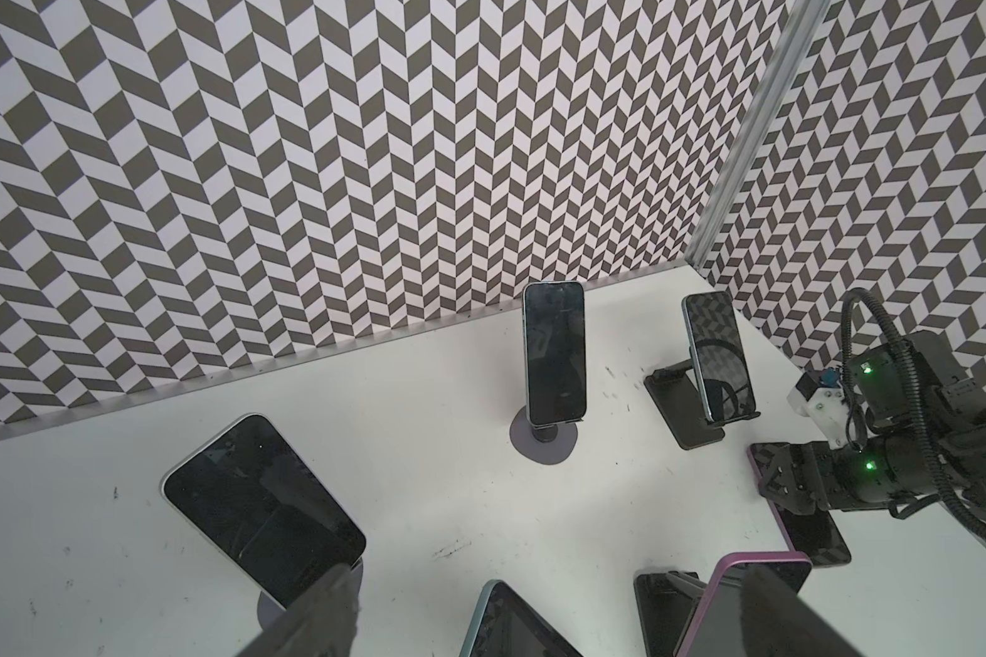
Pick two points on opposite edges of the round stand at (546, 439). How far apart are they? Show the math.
Actual size ~ 8.0 cm
Endpoints: (510, 427), (572, 448)
Size in pixels = sqrt((572 - 510)**2 + (448 - 427)**2) = 65 px
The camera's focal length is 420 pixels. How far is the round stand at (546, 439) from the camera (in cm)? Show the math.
Depth = focal length * actual size / size in pixels = 420 * 8.0 / 65 = 51.7 cm
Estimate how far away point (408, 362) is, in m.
0.566
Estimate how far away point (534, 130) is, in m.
0.533
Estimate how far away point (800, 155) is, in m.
0.678
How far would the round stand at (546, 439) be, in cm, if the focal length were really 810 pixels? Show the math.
Depth = focal length * actual size / size in pixels = 810 * 8.0 / 65 = 99.7 cm
